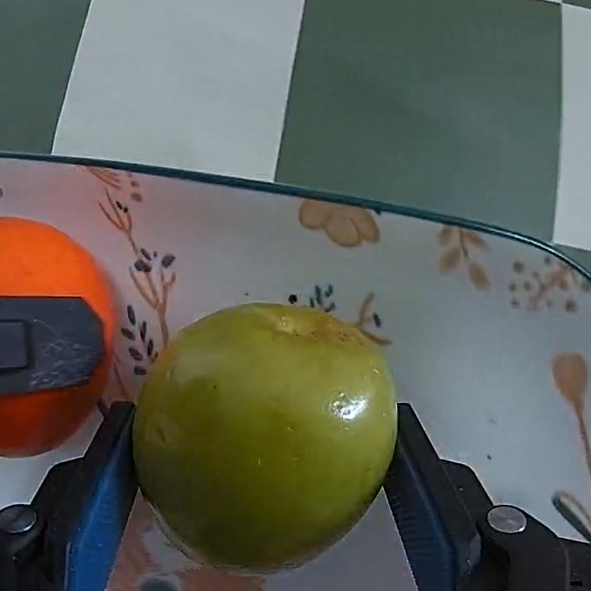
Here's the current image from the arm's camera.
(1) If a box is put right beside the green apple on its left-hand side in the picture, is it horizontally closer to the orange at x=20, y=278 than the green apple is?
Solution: yes
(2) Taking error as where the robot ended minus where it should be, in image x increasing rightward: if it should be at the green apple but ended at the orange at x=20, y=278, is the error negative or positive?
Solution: negative
